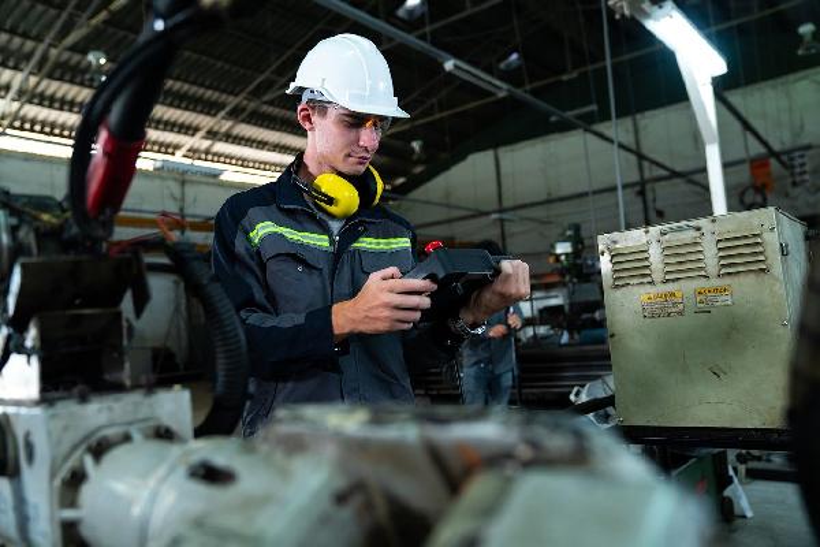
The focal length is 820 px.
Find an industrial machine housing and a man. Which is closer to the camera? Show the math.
Industrial machine housing: pixel (705, 317), depth ≈ 226.3 cm
Man: pixel (336, 253), depth ≈ 190.4 cm
Compare the depths: 190.4 < 226.3
Closer: man
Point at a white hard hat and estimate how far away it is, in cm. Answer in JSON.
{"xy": [349, 75], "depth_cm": 195.3}
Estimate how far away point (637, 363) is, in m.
2.368
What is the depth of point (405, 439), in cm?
89.7
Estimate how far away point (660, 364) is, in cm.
232.5
